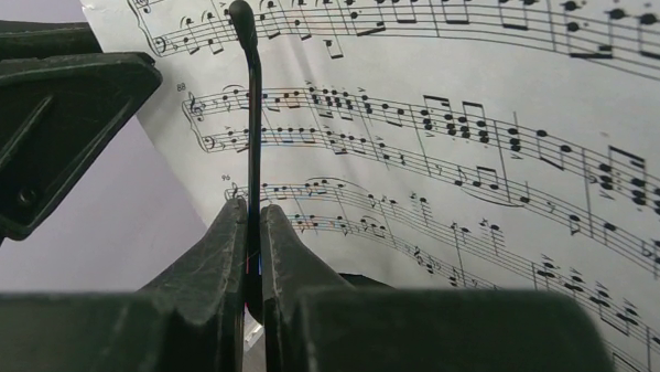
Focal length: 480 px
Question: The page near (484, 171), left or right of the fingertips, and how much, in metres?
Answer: right 0.054

